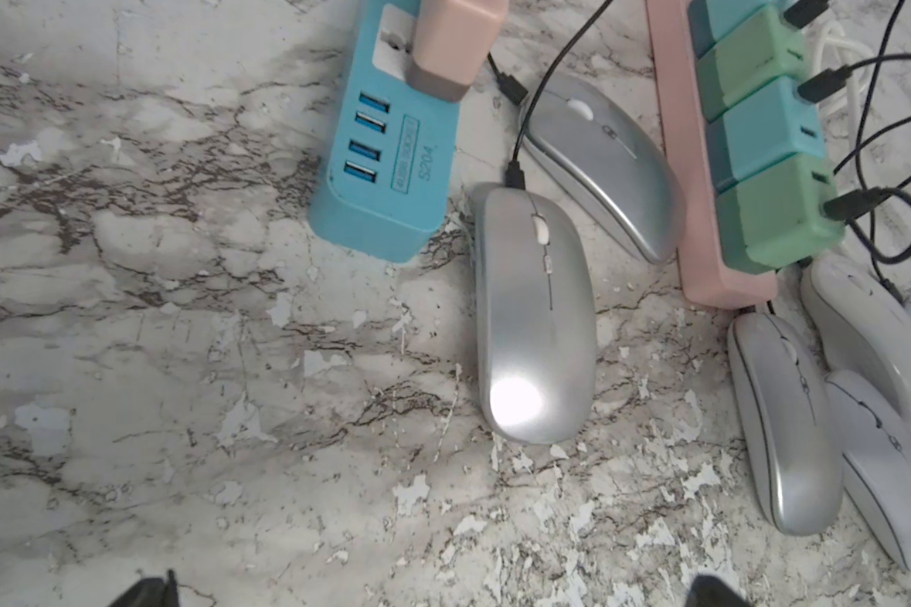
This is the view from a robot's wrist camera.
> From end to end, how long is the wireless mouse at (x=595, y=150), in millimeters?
Roughly 105 mm.
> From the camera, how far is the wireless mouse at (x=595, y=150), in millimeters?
Roughly 265 mm.
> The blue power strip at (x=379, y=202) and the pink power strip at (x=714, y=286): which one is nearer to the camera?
The blue power strip.
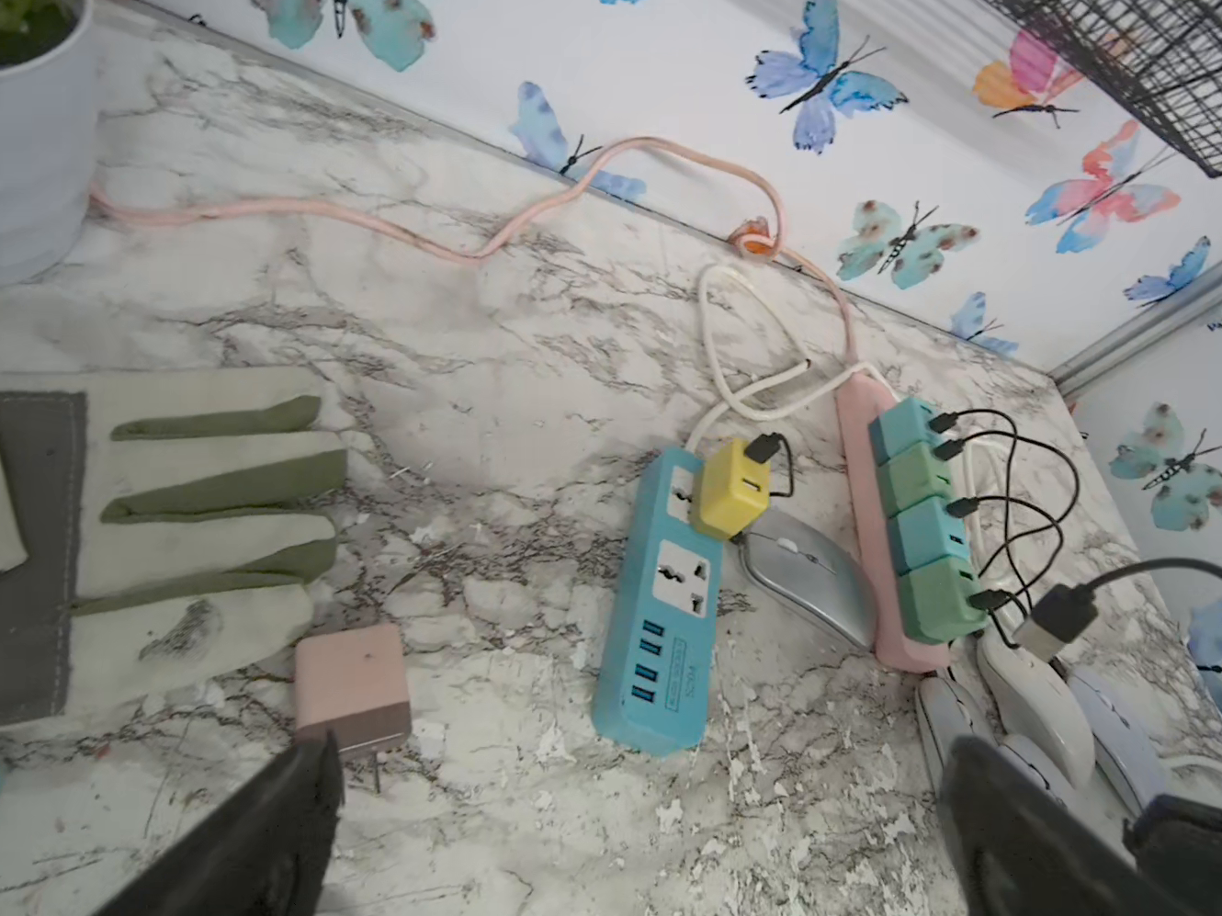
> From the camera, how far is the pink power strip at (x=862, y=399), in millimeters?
Roughly 522 mm.
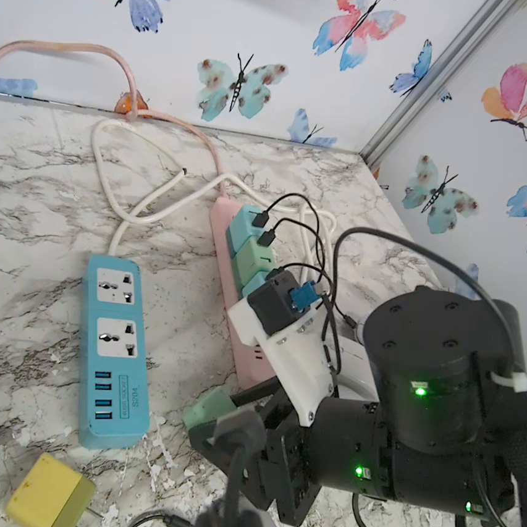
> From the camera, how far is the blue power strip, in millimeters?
Roughly 331 mm.
